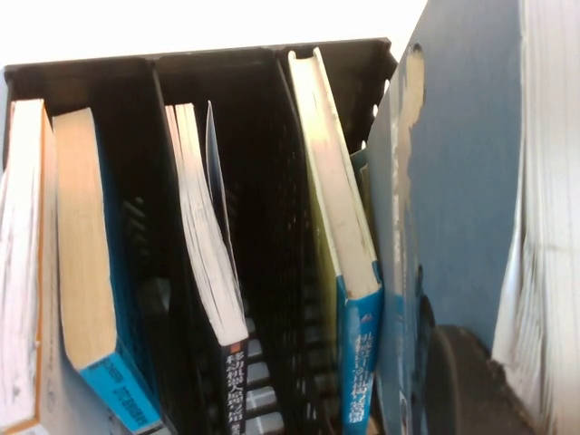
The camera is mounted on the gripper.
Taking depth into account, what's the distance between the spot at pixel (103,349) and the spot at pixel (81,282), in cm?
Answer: 3.9 centimeters
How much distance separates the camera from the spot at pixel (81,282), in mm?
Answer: 270 millimeters
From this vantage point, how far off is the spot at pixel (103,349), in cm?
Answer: 25.1 centimeters
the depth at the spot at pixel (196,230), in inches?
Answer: 11.6 inches
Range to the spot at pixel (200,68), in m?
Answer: 0.352 meters
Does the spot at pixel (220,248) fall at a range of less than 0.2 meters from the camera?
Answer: no
